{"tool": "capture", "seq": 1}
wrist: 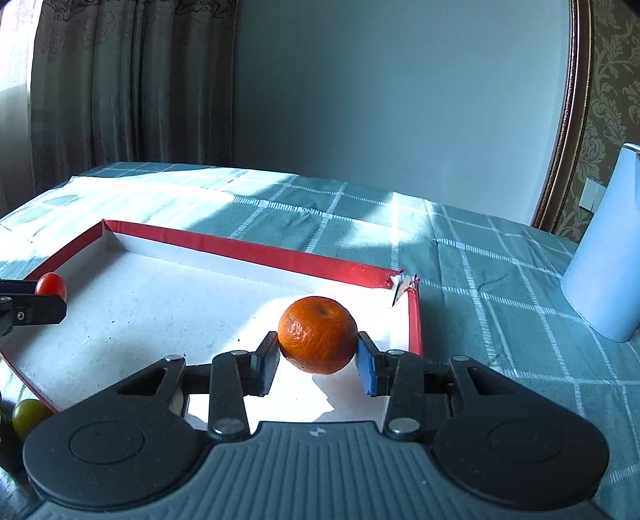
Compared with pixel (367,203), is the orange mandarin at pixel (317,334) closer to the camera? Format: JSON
{"answer": true}
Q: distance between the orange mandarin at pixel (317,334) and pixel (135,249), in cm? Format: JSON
{"answer_cm": 25.2}
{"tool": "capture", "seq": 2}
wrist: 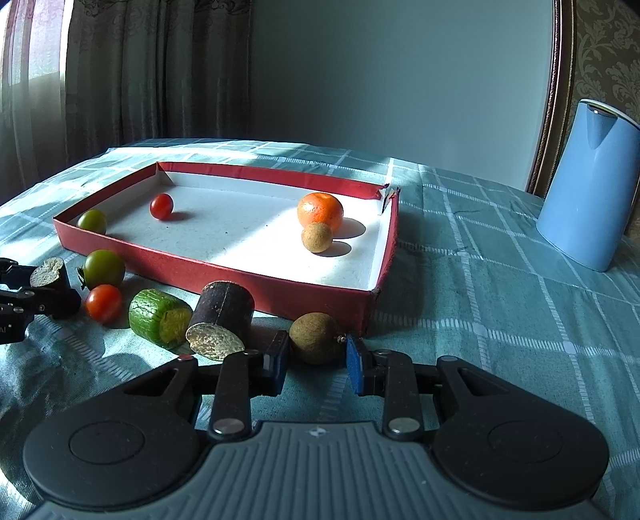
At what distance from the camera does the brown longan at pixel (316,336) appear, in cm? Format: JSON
{"answer_cm": 13.7}
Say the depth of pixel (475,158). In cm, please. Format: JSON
{"answer_cm": 89.9}
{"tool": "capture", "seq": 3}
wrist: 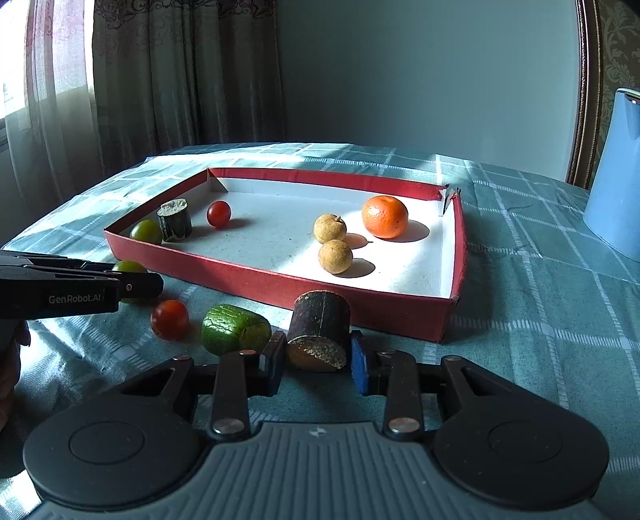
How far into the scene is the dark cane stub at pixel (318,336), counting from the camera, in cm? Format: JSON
{"answer_cm": 12.9}
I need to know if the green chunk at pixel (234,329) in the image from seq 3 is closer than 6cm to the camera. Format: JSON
{"answer": false}
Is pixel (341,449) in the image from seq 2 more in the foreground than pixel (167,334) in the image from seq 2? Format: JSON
{"answer": true}
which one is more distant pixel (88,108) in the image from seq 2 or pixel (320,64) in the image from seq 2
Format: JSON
{"answer": "pixel (320,64) in the image from seq 2"}
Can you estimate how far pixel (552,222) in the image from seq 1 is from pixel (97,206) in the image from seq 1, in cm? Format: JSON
{"answer_cm": 108.4}
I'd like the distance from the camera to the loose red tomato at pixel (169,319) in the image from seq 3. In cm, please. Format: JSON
{"answer_cm": 17.2}
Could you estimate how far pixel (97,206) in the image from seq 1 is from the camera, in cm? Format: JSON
{"answer_cm": 37.1}
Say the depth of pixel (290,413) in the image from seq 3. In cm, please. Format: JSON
{"answer_cm": 13.6}
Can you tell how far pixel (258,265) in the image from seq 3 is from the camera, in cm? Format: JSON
{"answer_cm": 24.6}
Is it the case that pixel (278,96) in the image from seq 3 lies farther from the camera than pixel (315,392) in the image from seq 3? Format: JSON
{"answer": true}
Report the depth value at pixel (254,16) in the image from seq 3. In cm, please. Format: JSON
{"answer_cm": 95.7}
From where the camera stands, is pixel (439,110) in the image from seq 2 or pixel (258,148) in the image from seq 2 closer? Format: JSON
{"answer": "pixel (258,148) in the image from seq 2"}
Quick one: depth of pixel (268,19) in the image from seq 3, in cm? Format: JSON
{"answer_cm": 100.8}
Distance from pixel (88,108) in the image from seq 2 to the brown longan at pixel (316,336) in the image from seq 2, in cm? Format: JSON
{"answer_cm": 111.2}
